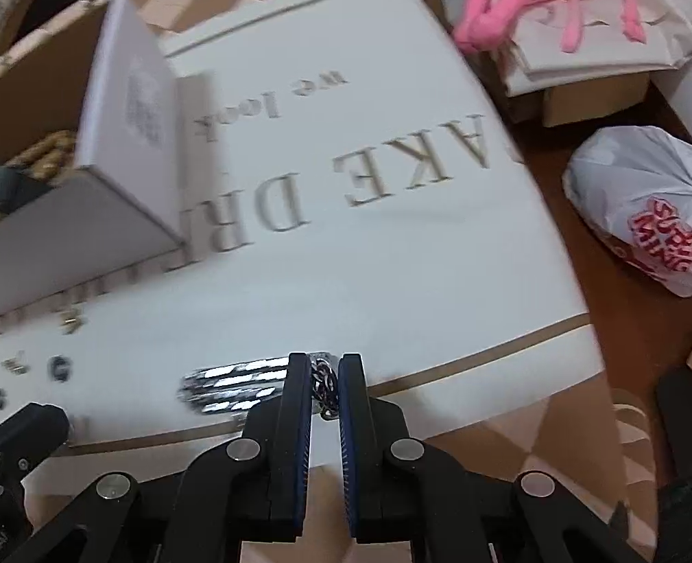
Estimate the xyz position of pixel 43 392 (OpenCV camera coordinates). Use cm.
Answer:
(-15.8, 6.1, 17.6)

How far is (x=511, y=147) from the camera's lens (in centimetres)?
17.5

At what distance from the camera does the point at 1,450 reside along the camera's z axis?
11.2 cm

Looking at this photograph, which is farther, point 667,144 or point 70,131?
point 667,144

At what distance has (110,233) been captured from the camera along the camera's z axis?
6.20 inches

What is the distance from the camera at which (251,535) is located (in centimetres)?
6.9

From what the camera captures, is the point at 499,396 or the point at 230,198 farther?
the point at 230,198

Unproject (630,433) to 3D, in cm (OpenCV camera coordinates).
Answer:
(20.4, 11.0, 23.7)

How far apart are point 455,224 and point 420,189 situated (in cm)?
2.1

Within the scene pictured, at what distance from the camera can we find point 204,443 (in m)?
0.16

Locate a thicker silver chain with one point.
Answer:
(237,381)

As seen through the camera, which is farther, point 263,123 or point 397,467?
point 263,123

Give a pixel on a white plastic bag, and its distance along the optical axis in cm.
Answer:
(655,210), 42.8 cm

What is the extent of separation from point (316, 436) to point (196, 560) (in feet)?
0.34

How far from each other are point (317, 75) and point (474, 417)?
6.99 inches

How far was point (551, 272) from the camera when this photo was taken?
15.5 cm

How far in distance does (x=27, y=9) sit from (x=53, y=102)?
2.825 ft

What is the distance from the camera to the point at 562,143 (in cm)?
63.6

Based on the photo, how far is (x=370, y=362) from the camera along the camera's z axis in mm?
157
